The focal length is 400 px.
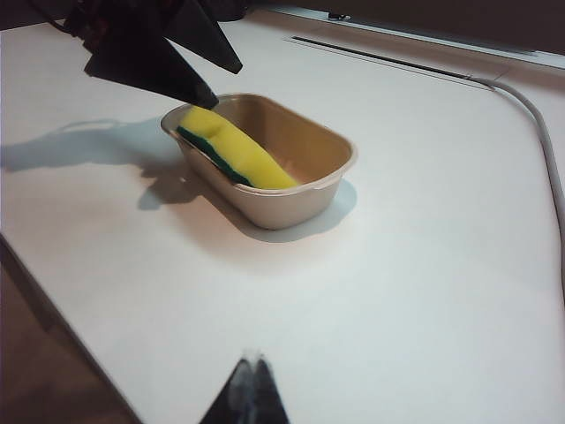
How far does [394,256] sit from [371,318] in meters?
0.06

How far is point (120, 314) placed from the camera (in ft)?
0.83

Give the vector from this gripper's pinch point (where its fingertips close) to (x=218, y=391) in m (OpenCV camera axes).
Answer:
(-0.028, 0.059, 0.118)

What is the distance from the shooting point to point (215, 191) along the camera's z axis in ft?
1.17

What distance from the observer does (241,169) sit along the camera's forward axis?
0.29 metres

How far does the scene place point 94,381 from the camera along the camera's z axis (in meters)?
0.23

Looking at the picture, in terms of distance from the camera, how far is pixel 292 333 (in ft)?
0.79

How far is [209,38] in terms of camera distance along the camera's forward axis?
13.65 inches

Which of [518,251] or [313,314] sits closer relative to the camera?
[313,314]

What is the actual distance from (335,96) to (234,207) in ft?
0.86

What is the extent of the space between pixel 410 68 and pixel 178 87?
43.1 cm

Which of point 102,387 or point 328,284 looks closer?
point 102,387

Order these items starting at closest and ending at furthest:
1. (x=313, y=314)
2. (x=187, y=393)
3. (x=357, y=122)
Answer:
1. (x=187, y=393)
2. (x=313, y=314)
3. (x=357, y=122)

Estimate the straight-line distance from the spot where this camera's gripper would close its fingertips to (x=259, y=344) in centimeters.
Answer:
14.6

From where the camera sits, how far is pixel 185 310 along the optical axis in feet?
0.84

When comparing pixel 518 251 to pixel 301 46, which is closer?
pixel 518 251

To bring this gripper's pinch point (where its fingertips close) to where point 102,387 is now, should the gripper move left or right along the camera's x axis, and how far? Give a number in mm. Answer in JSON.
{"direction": "left", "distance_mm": 93}

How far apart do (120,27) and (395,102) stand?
0.35 meters

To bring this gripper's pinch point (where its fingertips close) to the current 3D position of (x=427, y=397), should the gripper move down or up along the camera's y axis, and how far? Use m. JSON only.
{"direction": "down", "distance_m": 0.059}

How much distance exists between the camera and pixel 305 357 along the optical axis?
22.9 cm

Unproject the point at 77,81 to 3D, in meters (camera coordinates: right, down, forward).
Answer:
(-0.308, -0.189, 0.592)

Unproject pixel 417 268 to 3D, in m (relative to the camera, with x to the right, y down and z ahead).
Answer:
(0.091, 0.041, 0.282)

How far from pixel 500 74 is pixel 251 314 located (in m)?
0.53

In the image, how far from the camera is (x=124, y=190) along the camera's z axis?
365 millimetres

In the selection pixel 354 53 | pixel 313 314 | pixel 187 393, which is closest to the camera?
pixel 187 393

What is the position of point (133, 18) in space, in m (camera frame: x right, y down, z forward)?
(-0.100, -0.125, 0.262)

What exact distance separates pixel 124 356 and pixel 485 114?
455mm
